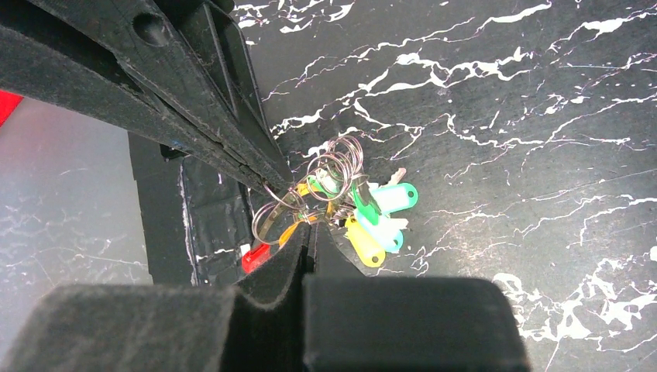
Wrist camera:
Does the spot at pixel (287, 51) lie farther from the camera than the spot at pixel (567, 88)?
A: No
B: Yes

B

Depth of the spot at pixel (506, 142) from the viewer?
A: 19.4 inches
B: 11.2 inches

B

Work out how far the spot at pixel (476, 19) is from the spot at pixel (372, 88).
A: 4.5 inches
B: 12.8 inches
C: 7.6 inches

A

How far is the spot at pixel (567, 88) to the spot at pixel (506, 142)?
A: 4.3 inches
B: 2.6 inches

B

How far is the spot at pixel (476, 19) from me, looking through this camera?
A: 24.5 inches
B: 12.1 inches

B

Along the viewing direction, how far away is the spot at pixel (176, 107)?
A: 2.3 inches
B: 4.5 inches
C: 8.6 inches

B

